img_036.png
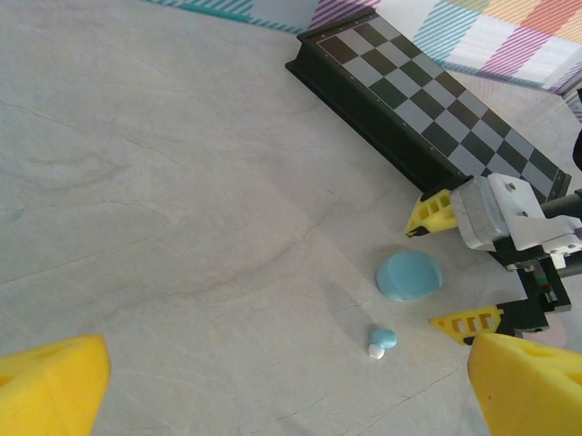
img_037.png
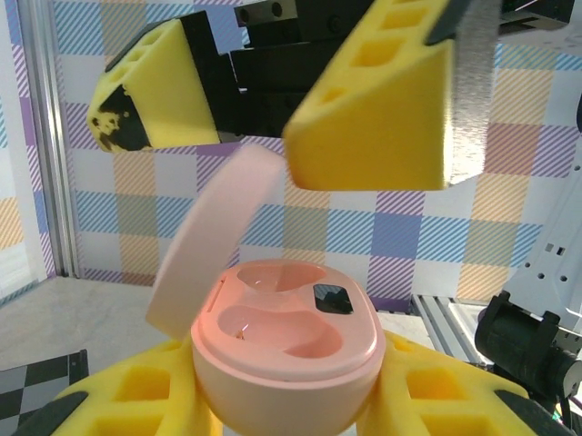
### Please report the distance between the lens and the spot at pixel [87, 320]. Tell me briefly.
Depth: 57 cm.

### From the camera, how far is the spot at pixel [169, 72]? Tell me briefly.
The depth is 15 cm.

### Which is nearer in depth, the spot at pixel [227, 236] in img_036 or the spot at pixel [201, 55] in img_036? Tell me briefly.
It looks like the spot at pixel [227, 236] in img_036 is nearer.

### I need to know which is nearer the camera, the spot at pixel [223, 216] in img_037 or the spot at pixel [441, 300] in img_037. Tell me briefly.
The spot at pixel [223, 216] in img_037 is closer.

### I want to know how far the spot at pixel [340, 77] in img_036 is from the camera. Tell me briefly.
It's 40 cm away.

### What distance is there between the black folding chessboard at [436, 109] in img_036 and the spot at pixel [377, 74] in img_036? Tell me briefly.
Looks like 9 cm.

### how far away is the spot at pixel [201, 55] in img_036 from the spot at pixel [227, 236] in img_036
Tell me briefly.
Estimated: 23 cm.

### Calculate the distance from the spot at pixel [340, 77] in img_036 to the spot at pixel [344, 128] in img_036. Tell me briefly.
Roughly 6 cm in a straight line.

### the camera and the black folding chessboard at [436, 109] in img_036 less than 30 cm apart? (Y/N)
N

